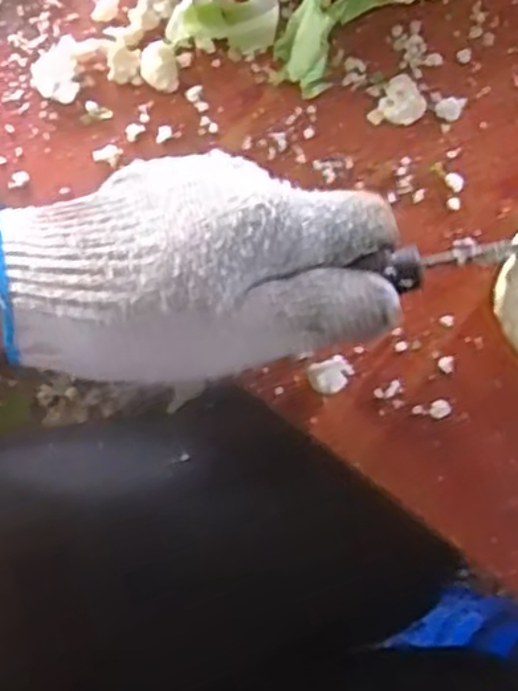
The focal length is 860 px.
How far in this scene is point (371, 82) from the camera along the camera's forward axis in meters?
0.371

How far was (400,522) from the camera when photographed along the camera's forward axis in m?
0.336

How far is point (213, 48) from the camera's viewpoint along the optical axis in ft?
1.208

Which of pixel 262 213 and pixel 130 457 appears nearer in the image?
pixel 262 213

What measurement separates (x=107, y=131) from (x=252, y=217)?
125 millimetres

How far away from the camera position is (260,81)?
0.370m

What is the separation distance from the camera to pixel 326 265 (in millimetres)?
284

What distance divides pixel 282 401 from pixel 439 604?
91mm

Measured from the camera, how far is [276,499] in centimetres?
33.9

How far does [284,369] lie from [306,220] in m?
0.086

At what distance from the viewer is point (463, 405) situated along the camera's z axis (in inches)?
13.59

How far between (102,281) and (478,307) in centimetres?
16.5

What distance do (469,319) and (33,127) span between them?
0.655ft

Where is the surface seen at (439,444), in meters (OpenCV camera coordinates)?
(0.069, 0.037, 0.342)

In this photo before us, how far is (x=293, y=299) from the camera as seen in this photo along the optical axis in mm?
275

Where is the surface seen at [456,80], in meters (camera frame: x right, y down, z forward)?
(0.088, -0.118, 0.373)

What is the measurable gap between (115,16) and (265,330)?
182 mm

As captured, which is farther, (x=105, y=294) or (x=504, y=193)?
(x=504, y=193)

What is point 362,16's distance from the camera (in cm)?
37.6

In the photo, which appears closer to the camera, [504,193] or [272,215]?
[272,215]

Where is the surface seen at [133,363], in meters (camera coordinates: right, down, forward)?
(-0.039, 0.005, 0.270)
